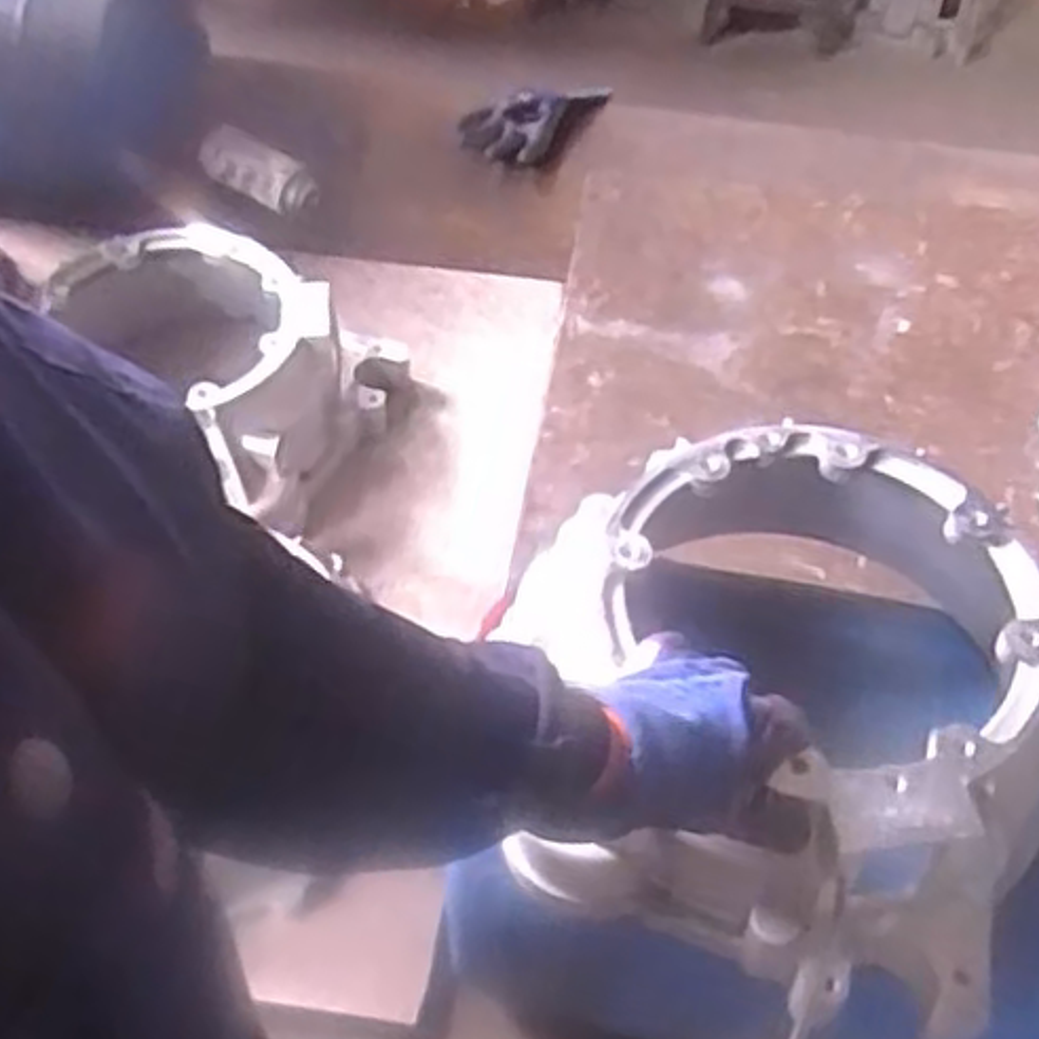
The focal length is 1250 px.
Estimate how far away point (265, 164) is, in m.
1.387
